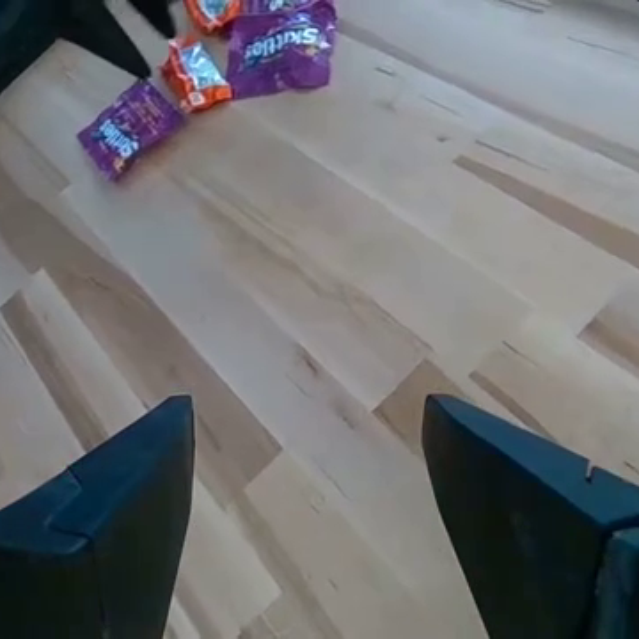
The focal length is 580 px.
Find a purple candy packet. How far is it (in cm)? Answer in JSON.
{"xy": [283, 36], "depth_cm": 40.3}
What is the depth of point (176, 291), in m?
0.36
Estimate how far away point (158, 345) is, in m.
0.35
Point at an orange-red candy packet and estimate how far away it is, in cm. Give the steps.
Position in the image: (201, 87)
Endpoints: (170, 86), (213, 63)
Size in pixels = √((213 − 170)² + (86 − 63)²) = 49 px
Actual size ≈ 3.6 cm
Depth = focal length × actual size / size in pixels = 580 × 3.6 / 49 = 42.6 cm
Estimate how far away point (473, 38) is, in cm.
36.0
